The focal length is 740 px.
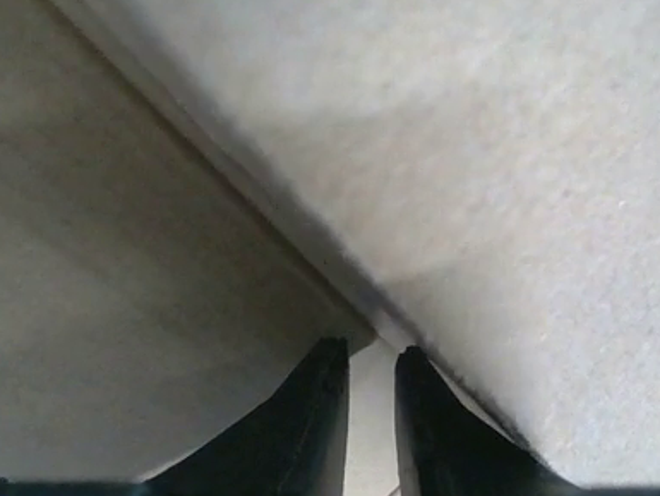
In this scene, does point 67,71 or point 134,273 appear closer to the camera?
point 67,71

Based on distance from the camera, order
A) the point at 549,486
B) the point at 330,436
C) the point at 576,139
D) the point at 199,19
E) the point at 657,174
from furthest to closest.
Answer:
1. the point at 657,174
2. the point at 576,139
3. the point at 330,436
4. the point at 199,19
5. the point at 549,486

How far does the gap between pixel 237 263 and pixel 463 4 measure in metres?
0.058

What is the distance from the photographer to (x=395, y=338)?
163 millimetres

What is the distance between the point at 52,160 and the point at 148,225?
0.061 feet

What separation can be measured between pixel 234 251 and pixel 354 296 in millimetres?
32

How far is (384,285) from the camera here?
0.147 m

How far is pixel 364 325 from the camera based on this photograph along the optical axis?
6.20 inches

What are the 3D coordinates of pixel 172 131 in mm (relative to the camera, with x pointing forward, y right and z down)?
(110, -23, -17)

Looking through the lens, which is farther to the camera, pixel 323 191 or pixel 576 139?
pixel 576 139

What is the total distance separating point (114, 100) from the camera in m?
0.102

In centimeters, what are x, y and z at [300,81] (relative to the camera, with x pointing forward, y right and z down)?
(11.4, -0.4, -2.5)

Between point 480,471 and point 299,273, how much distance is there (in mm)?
65

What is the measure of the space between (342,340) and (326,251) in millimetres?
18

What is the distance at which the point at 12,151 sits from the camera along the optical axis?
99mm

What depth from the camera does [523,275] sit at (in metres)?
0.168

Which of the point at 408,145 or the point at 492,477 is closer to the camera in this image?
the point at 492,477

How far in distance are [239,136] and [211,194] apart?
11 millimetres

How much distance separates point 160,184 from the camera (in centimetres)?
11.3

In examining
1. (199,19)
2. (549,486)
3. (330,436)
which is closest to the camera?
(549,486)

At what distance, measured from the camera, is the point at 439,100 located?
0.130 meters

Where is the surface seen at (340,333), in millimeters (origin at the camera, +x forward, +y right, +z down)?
(154, 2, 18)

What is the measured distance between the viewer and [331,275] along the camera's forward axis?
144 millimetres
